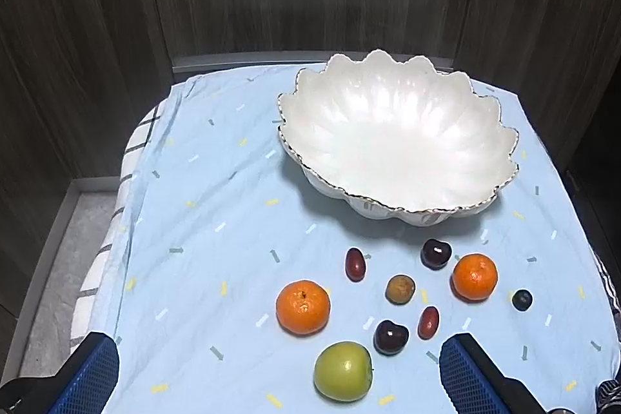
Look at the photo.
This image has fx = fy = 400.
Because of the blueberry, which side of the frame is the risky lane, right or left?
Right
Should I tell a person facing the camera to turn to their left from the green apple to find the blueberry?
Yes
Which is nearer to bumping into the top border of the picture: the blueberry or the green apple?
The blueberry
